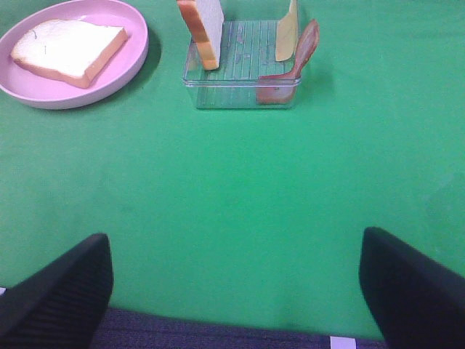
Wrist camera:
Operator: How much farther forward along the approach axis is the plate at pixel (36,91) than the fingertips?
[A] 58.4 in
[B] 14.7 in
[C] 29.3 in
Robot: B
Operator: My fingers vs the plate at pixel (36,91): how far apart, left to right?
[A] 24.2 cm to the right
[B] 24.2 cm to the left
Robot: B
